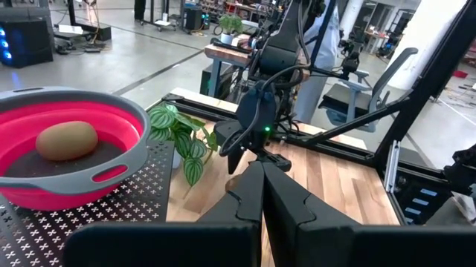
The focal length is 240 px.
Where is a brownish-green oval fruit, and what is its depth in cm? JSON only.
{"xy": [67, 141], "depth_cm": 31.7}
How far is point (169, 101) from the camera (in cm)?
83.4
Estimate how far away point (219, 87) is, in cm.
202.4
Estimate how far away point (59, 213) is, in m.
0.277
